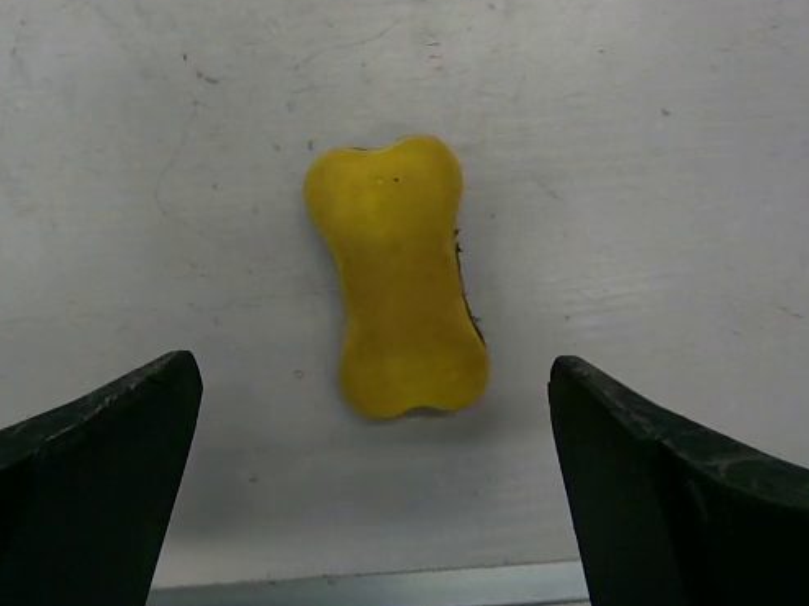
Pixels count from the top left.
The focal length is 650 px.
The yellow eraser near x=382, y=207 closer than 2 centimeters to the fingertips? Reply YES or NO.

NO

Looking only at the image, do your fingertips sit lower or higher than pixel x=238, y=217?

lower

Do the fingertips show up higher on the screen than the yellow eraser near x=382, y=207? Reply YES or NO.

NO

